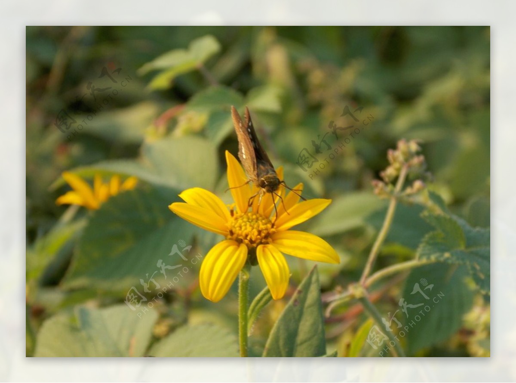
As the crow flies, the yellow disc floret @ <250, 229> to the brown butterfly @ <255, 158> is 0.020 m.
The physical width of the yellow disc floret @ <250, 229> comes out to 0.013 m.
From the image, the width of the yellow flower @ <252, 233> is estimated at 0.048 m.
